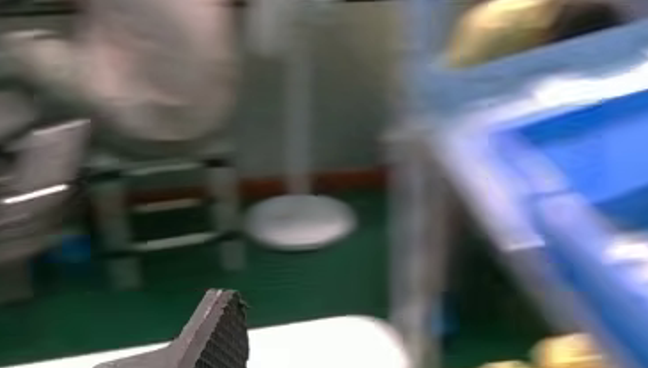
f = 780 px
**Question:** Assess if point (x=366, y=47) is at a larger distance from the camera than point (x=551, y=52).
**Answer:** Yep

**Question:** How far does point (x=267, y=50) lie from the point of view of this shot? Reply in plain English.
**Answer:** Estimated at 2.35 metres.

**Question:** Which is the far one, point (x=153, y=31) or point (x=125, y=251)? Reply in plain English.
**Answer:** Point (x=125, y=251) is the farther one.

**Question:** So how far is point (x=300, y=38) from point (x=267, y=50)? Reply in plain English.
**Answer:** 0.11 metres

**Question:** Camera distance of point (x=176, y=160)? Reply in plain English.
**Answer:** Around 2.18 metres.

**Question:** Distance of point (x=300, y=38) from camera < 2 metres?
**Answer:** Nope

